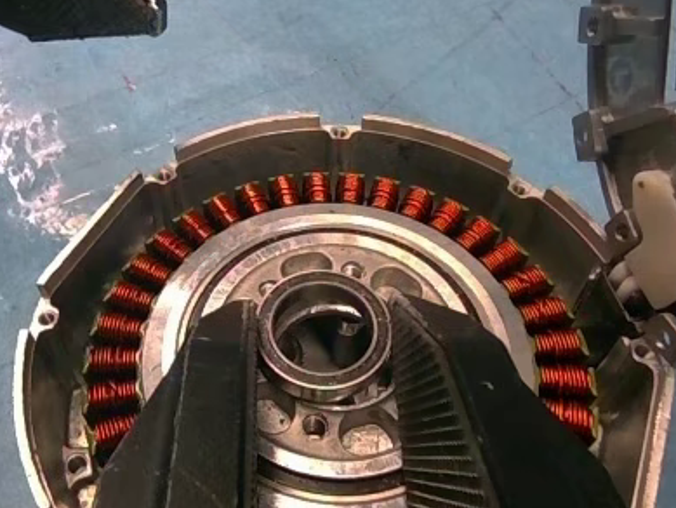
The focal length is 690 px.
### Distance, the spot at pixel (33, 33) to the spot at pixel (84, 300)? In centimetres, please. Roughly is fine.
Approx. 5 cm.

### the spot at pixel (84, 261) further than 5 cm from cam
Yes.

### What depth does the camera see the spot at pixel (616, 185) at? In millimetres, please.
Approx. 116 mm.

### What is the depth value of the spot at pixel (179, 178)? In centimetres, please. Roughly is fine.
Approx. 12 cm.

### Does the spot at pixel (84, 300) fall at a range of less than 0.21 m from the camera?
Yes.

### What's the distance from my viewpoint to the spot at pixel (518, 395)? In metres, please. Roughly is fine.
Approx. 0.08 m.

